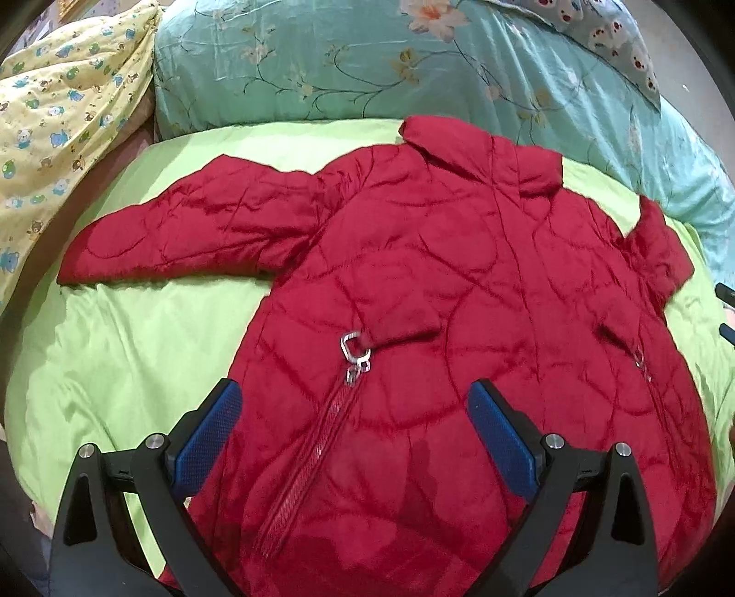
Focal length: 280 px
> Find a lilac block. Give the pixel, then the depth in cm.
Not in the image
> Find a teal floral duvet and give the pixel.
(368, 60)
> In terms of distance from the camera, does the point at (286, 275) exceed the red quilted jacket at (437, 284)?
Yep
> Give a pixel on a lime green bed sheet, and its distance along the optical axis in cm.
(114, 368), 19.9 cm
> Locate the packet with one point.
Not in frame
